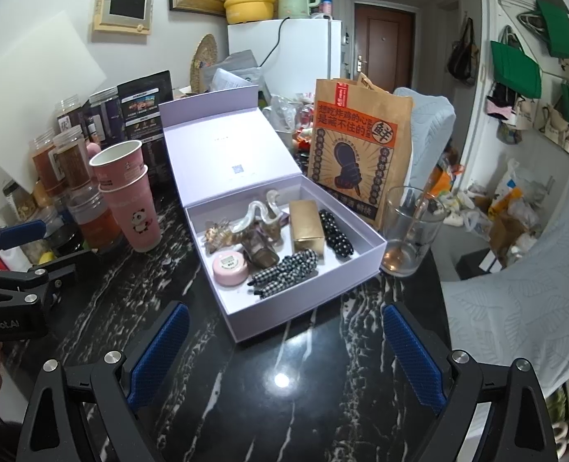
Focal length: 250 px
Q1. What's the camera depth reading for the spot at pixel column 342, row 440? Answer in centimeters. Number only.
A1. 17.8

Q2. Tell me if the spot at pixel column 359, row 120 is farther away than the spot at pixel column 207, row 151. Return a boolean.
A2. False

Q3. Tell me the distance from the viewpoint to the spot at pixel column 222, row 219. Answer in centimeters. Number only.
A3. 43.1

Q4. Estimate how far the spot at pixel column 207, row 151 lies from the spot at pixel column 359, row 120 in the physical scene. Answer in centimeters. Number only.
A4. 27.8

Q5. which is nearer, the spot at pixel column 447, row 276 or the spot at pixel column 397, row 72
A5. spot at pixel column 447, row 276

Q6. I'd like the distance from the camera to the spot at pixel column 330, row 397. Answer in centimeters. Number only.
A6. 21.7

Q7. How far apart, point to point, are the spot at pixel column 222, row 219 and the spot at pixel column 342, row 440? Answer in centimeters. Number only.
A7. 37.5

